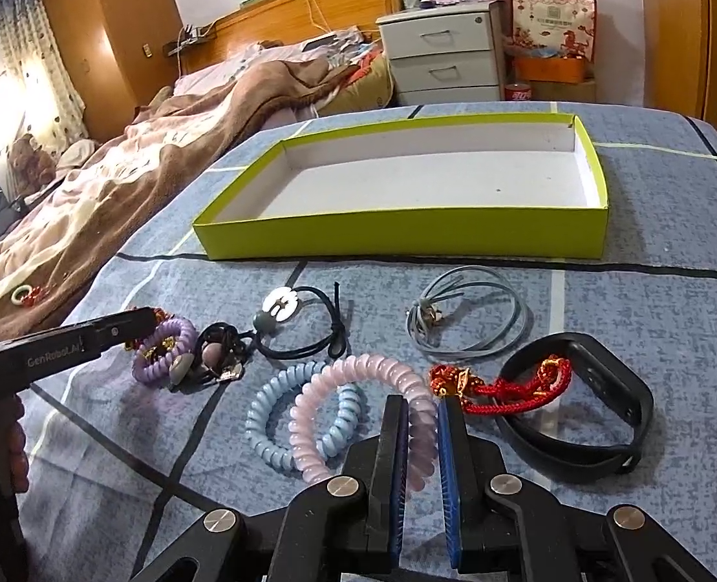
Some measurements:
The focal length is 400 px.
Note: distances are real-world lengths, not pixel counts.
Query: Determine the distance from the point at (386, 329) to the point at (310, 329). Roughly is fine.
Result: 40 millimetres
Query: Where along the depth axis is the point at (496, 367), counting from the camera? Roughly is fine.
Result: 160 millimetres
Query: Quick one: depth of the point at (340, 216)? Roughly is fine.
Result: 223 millimetres
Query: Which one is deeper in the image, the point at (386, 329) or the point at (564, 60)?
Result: the point at (564, 60)
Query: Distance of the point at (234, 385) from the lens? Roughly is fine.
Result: 192 millimetres
